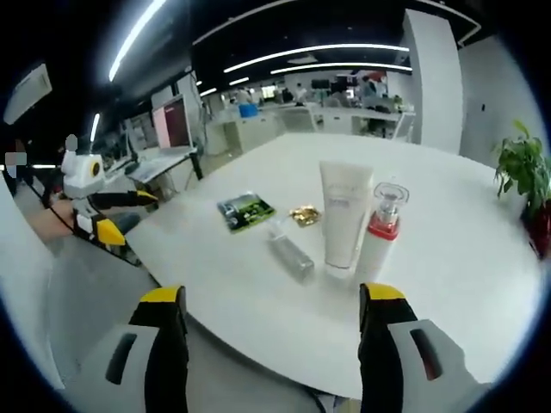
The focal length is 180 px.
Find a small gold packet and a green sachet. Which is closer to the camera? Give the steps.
Small gold packet: pixel (305, 216), depth ~ 41.7 cm
Green sachet: pixel (245, 211), depth ~ 47.1 cm
Depths: 41.7 < 47.1
Closer to the camera: small gold packet
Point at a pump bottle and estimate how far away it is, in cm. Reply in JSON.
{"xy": [379, 243], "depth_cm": 17.4}
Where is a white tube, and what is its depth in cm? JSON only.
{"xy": [345, 216], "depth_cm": 20.1}
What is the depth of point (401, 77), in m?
3.305
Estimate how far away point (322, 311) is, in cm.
22.7
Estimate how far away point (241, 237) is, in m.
0.392
